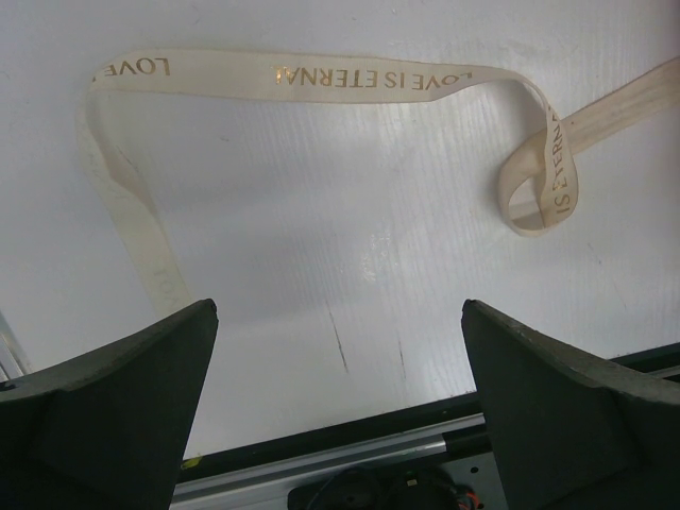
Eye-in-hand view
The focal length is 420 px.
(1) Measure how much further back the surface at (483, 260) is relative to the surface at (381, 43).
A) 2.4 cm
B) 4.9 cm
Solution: B) 4.9 cm
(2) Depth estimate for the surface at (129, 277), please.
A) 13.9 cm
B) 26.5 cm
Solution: B) 26.5 cm
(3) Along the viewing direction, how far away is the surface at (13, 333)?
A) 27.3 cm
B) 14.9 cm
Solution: A) 27.3 cm
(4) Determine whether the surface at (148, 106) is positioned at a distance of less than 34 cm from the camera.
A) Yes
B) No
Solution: A) Yes
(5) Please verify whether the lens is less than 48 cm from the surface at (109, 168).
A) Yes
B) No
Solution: A) Yes
